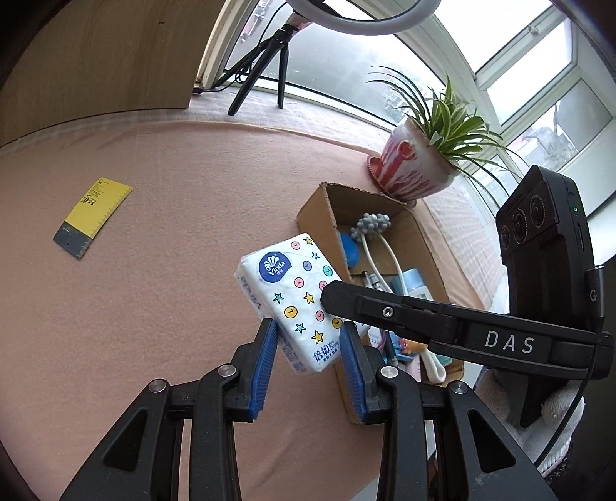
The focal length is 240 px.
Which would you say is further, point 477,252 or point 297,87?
point 477,252

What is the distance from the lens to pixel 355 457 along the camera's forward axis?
184 millimetres

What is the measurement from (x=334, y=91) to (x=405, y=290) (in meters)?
0.589

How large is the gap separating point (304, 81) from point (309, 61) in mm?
60

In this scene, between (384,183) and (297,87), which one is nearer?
(384,183)

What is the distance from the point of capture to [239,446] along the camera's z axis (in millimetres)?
147

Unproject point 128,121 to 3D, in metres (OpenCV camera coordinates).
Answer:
(-0.270, -0.211, 0.227)

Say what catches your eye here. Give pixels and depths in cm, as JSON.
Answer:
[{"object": "box", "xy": [311, 215], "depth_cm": 26.0}, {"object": "potted plant", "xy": [423, 155], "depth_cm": 35.2}, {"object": "tripod", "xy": [260, 67], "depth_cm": 29.4}, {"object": "pack", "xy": [292, 297], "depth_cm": 12.3}]

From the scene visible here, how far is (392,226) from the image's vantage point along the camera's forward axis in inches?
14.00

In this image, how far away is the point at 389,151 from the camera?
411 mm

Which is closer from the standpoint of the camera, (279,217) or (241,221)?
(241,221)

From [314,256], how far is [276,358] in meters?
0.116

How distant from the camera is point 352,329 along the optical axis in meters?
0.106

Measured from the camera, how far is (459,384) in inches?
2.51

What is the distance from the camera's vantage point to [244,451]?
14.6 cm

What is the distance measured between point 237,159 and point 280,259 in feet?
0.757

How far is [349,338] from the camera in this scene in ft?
0.332

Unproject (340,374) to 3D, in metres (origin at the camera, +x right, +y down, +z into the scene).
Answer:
(0.030, 0.111, 0.218)
